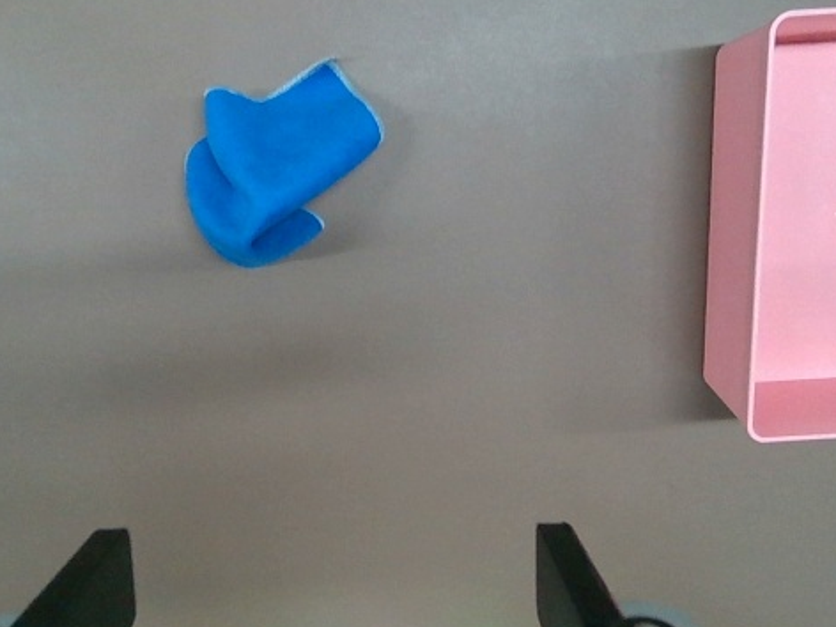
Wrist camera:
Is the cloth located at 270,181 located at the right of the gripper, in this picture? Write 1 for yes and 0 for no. 0
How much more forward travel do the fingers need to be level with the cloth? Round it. 0.37 m
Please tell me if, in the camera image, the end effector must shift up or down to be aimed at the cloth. up
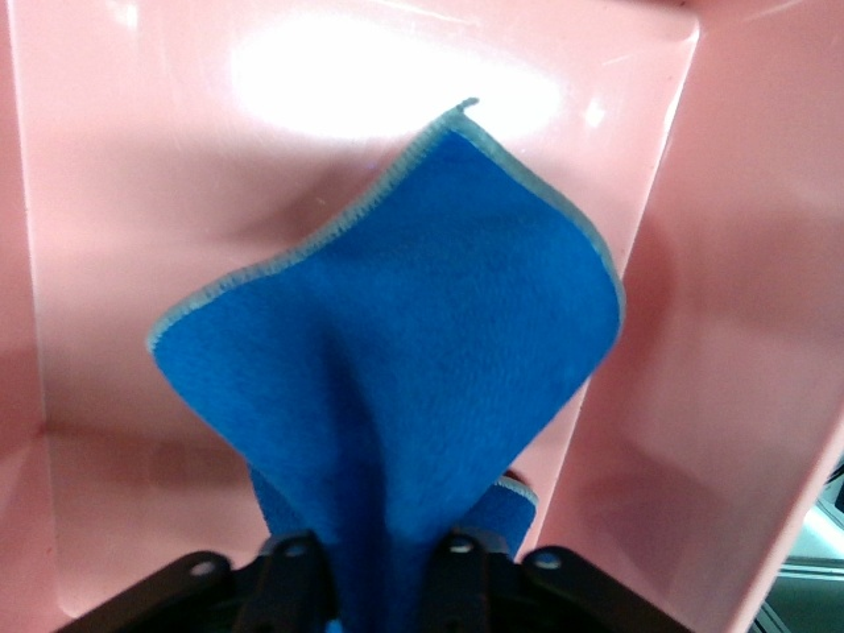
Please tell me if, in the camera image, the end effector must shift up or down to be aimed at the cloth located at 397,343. up
